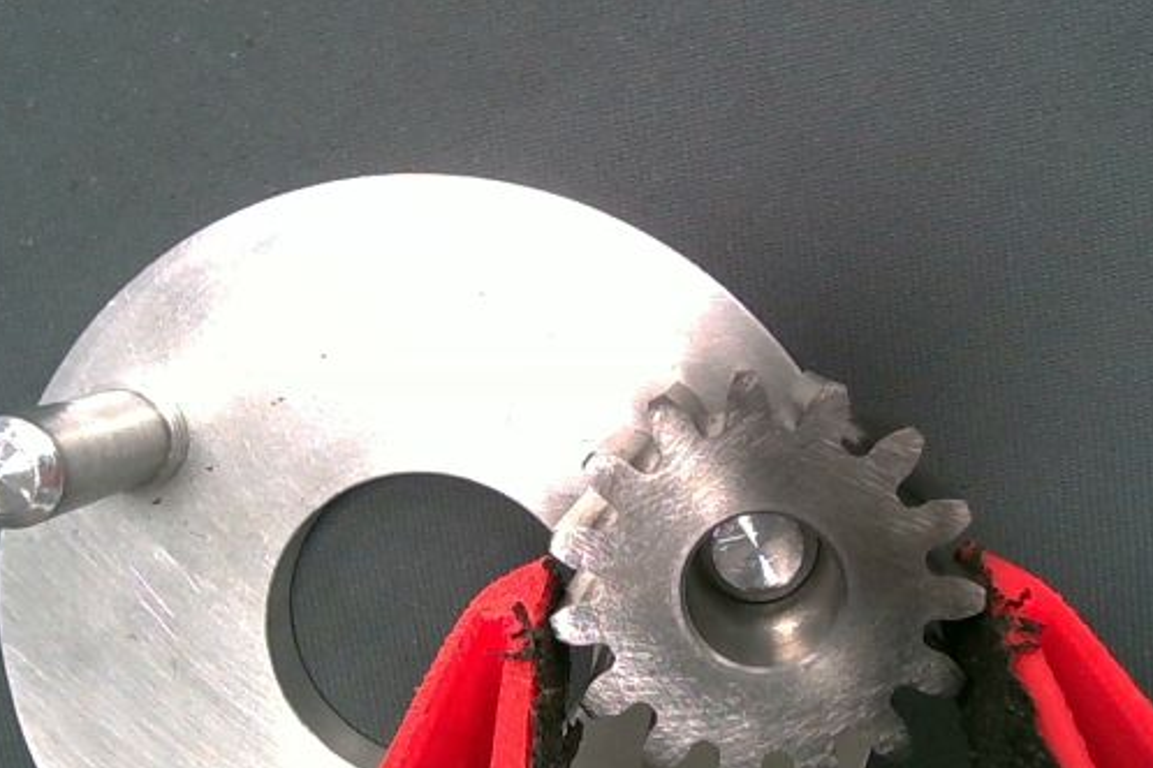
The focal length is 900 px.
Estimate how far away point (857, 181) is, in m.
0.130
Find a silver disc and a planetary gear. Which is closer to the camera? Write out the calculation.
Silver disc: at (355, 331), depth ≈ 12.8 cm
Planetary gear: at (781, 667), depth ≈ 8.3 cm
Comparison: 8.3 < 12.8
Closer: planetary gear
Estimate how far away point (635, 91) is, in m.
0.130
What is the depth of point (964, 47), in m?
0.128
